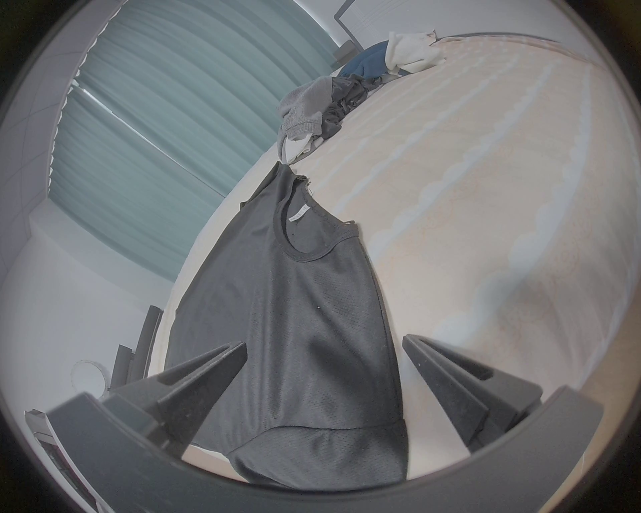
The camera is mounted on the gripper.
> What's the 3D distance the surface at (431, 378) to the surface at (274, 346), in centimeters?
A straight line from the surface at (431, 378) to the surface at (274, 346) would be 11.6 centimeters long.
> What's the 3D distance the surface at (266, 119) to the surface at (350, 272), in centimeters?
A straight line from the surface at (266, 119) to the surface at (350, 272) would be 164.5 centimeters long.
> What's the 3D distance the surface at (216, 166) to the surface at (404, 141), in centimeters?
A straight line from the surface at (216, 166) to the surface at (404, 141) would be 172.9 centimeters long.
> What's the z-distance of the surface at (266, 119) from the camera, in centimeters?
From the lens, the surface at (266, 119) is about 118.3 centimeters away.
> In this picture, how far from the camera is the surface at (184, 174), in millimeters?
From where the picture was taken, the surface at (184, 174) is about 1298 millimeters away.
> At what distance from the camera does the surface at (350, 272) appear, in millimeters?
The distance from the camera to the surface at (350, 272) is 125 millimeters.
